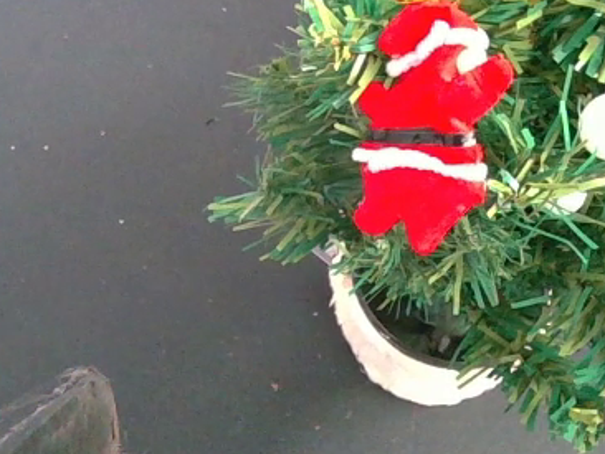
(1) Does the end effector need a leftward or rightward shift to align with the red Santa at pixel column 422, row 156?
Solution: Right.
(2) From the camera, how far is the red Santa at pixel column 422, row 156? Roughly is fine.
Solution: Around 145 mm.
